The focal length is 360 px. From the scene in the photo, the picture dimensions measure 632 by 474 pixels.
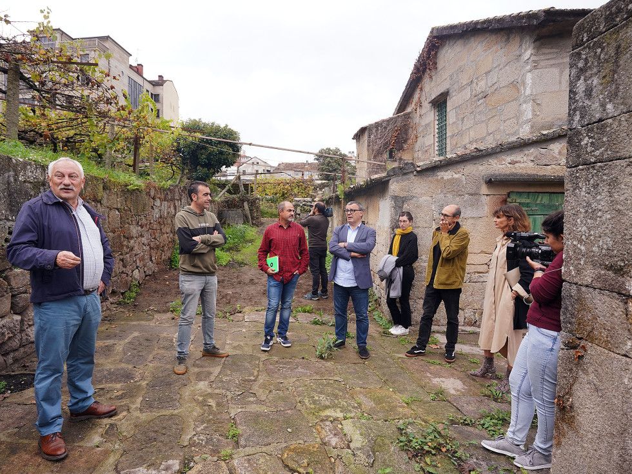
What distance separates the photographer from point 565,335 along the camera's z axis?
83.5 inches

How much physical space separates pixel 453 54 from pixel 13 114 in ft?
30.9

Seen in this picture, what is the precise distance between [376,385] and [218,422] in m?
1.70

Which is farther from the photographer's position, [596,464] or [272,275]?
[272,275]

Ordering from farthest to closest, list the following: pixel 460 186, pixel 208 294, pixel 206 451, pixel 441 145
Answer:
pixel 441 145 → pixel 460 186 → pixel 208 294 → pixel 206 451

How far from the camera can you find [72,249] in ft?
8.35

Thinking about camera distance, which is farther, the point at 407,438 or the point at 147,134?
the point at 147,134

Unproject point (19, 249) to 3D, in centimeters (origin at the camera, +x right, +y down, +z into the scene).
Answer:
(-198, 8, 228)

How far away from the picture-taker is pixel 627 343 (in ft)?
5.85

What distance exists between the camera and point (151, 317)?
5.57 meters

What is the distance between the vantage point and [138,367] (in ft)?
12.5

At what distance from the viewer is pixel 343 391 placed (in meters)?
3.64

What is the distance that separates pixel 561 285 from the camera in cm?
239

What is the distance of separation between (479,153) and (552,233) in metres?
3.45

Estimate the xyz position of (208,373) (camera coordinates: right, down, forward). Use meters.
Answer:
(-1.15, 1.45, 3.77)

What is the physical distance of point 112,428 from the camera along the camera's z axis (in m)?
2.71

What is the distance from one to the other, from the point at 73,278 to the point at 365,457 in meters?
2.46

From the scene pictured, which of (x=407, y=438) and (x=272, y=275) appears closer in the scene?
(x=407, y=438)

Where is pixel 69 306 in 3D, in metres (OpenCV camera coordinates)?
(-1.79, 0.50, 2.50)

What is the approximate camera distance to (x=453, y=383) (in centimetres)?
405

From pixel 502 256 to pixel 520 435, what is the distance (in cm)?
168

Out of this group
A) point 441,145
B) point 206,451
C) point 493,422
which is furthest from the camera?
point 441,145

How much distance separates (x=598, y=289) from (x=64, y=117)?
687 centimetres
